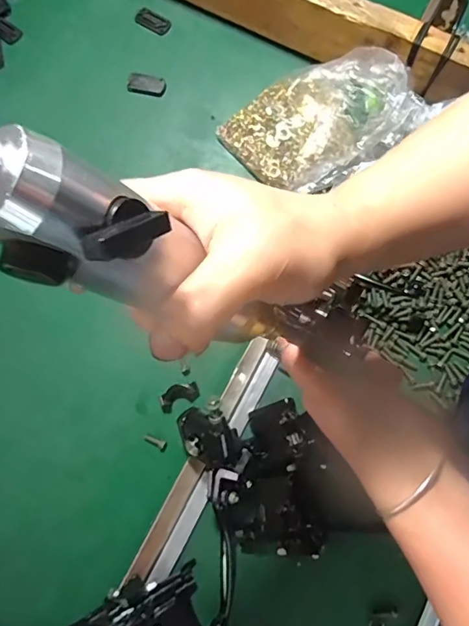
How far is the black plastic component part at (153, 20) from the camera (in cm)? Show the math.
Opposite edges: (136, 13), (169, 30)
Physical size ≈ 5.0 cm
Size in the image = √((169 - 136)² + (30 - 13)²) = 37 px
Focal length ≈ 470 px
Distance = focal length × physical size / size in the image = 470 × 5.0 / 37 = 63.5 cm
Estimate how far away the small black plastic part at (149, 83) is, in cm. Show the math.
Opposite edges: (127, 81), (166, 89)
Physical size ≈ 5.1 cm
Size in the image = √((166 - 127)² + (89 - 81)²) = 40 px
Distance = focal length × physical size / size in the image = 470 × 5.1 / 40 = 59.9 cm
